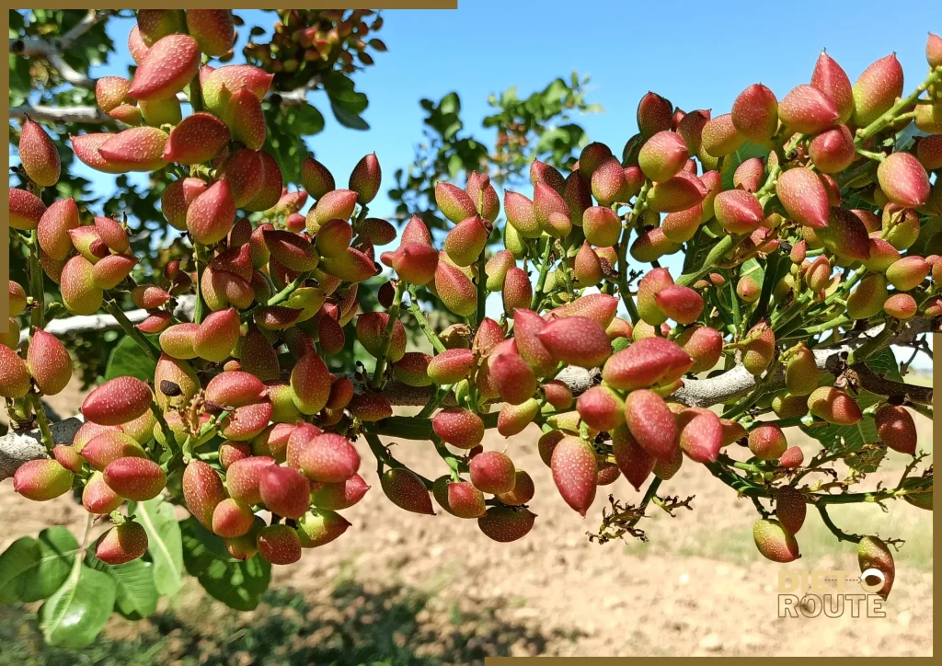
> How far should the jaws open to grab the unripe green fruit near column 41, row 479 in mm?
12 mm.
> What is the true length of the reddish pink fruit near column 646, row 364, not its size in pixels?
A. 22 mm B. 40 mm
A. 22 mm
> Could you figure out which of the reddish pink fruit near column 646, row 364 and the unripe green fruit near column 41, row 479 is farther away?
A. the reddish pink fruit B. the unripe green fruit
B. the unripe green fruit
